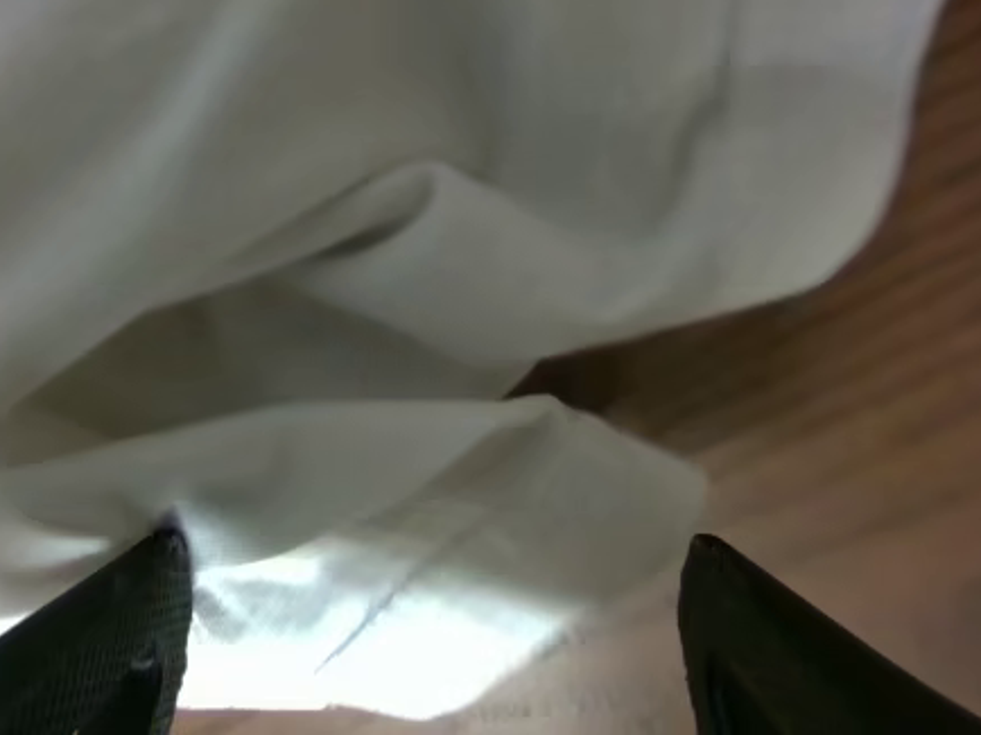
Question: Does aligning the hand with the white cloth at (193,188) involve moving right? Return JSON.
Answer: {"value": false}

